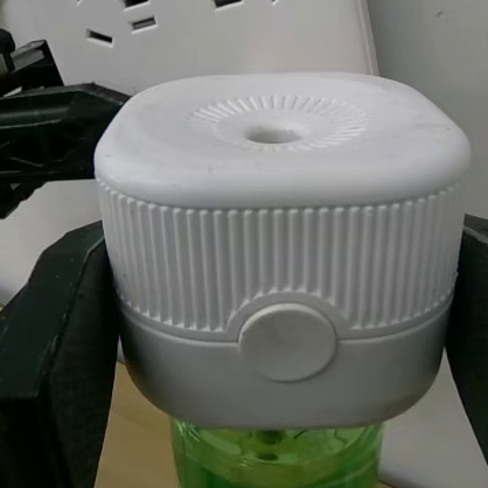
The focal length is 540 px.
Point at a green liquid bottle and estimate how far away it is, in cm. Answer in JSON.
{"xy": [269, 468], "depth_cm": 8.8}
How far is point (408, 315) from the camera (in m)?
0.074
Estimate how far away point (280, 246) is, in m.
0.068
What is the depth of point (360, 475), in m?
0.096
